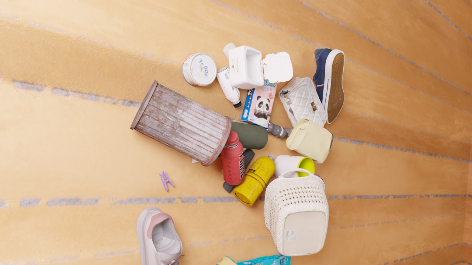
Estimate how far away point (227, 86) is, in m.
0.92
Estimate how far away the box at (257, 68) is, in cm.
95.0
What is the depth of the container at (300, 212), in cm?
99.8
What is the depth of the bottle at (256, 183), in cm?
100.4
